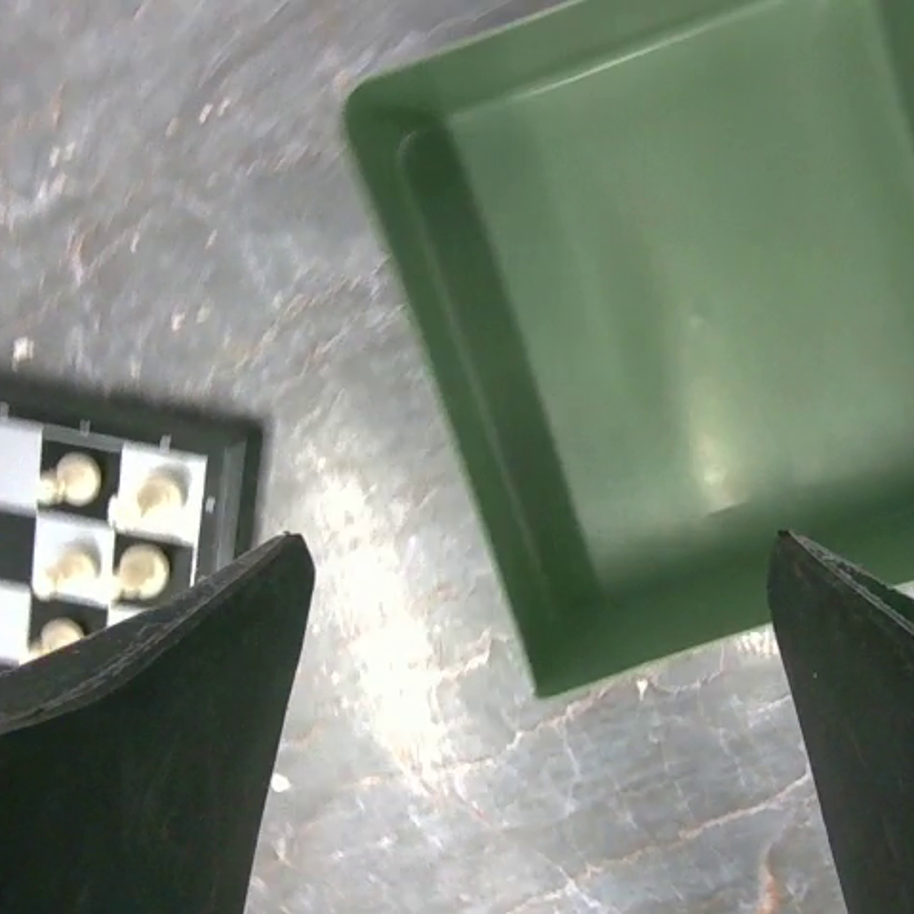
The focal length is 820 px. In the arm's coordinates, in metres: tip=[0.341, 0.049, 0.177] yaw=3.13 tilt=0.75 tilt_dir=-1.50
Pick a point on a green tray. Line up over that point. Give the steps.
Green tray: pixel (690, 181)
Spot straight below the gripper: (575, 448)
Error right in the picture ≈ 0.042 m
Error up in the picture ≈ 0.096 m
Picture right, in the arm's axes = (cos(yaw), sin(yaw)) = (cos(3.13), sin(3.13)) = (-1.000, 0.012)
Picture up, in the arm's axes = (-sin(yaw), cos(yaw)) = (-0.012, -1.000)
Move = error right × picture right + error up × picture up = 0.042 × (-1.000, 0.012) + 0.096 × (-0.012, -1.000) = (-0.043, -0.095) m
Target = tip + move = (0.341, 0.049) + (-0.043, -0.095) = (0.298, -0.046) m
Distance to move = √((-0.043)² + (-0.095)²) = 0.104 m
Already lined up (within 0.02 m)? 0.104 ≥ 0.02, so no
